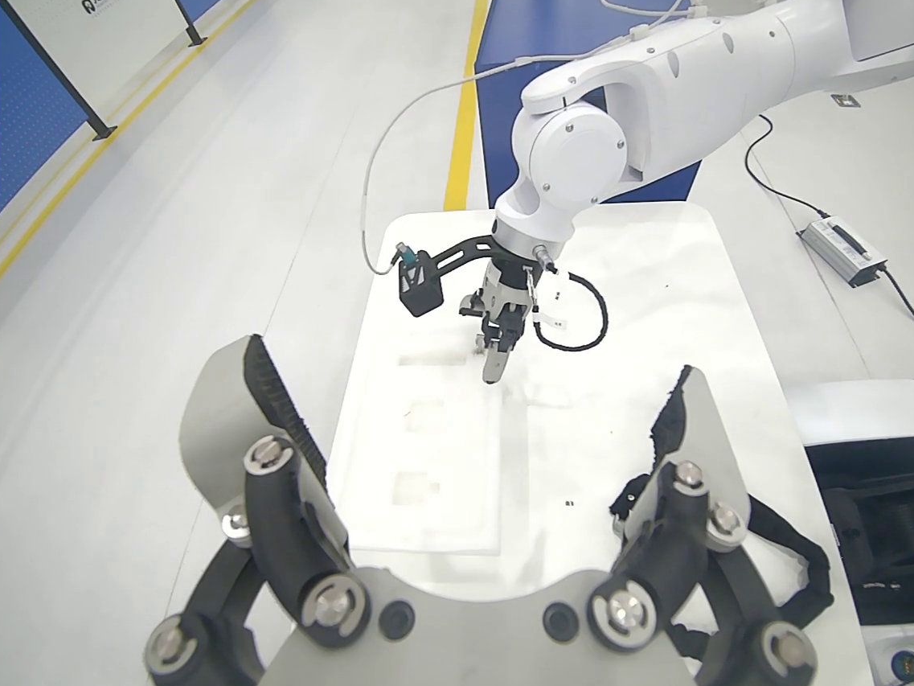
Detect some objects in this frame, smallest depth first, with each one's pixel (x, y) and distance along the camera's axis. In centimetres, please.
1. black strap: [809, 601]; 35.3 cm
2. black strap: [620, 508]; 43.0 cm
3. silver power adapter: [853, 257]; 124.5 cm

